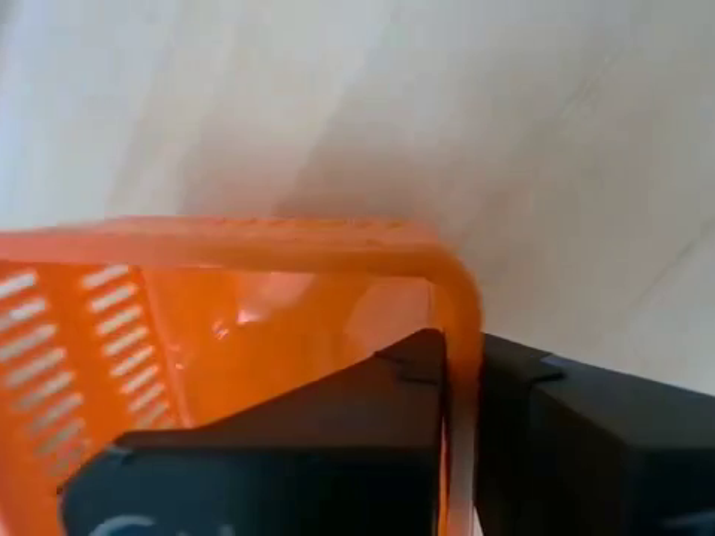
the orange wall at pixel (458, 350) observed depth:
77 mm.
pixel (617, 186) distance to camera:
117 mm.
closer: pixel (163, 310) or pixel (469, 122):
Pixel (469, 122).
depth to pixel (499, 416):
67 mm.
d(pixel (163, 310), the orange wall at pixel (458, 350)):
127 mm.
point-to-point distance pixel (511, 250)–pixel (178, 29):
114 mm.
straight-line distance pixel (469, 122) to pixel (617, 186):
41 mm.
